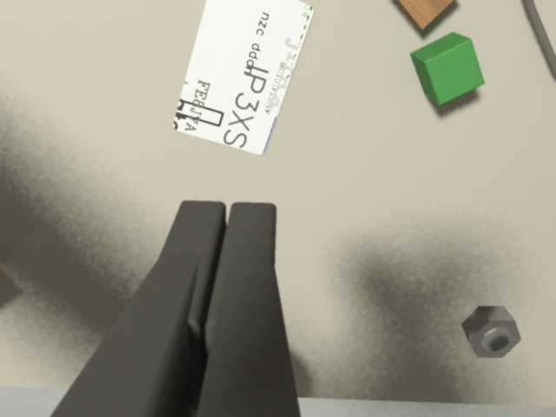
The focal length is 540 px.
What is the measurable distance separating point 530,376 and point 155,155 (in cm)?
32.6

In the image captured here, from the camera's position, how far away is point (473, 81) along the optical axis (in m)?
0.28

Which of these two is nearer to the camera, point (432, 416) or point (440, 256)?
point (440, 256)

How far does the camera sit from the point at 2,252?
328 millimetres

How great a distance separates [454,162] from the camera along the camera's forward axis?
13.02 inches

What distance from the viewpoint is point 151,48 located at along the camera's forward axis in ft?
0.94

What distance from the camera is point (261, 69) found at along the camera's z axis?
0.29m

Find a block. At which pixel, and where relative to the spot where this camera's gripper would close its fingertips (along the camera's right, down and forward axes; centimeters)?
(447, 68), offset (9.7, -7.8, 16.3)

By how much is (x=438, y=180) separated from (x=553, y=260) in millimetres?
109

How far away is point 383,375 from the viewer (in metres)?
0.40

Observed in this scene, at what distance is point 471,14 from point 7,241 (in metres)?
0.30

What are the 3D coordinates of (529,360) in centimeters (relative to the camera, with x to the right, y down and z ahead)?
(18.9, 11.5, 40.9)

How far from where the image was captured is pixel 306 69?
0.30 m

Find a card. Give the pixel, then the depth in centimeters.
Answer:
[241, 70], 29.4 centimeters

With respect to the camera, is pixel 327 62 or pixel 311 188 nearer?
pixel 327 62

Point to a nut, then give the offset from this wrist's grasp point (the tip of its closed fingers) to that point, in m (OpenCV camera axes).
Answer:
(495, 339), offset (0.165, 0.087, 0.272)

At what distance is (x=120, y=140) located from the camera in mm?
305

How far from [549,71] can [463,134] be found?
5.8 centimetres

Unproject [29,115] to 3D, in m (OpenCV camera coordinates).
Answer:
(-0.134, -0.051, 0.294)
